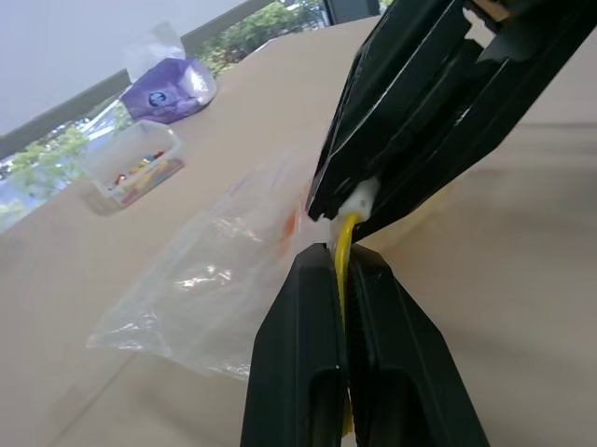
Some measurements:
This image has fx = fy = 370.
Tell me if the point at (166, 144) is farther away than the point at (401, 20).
yes

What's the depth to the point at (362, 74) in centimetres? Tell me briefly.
The camera is 7.7 cm from the point at (362, 74).

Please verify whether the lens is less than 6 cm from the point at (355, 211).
no

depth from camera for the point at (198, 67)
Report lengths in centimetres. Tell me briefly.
Its depth is about 49.6 cm.

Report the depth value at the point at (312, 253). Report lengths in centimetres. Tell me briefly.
Roughly 7.9 cm.

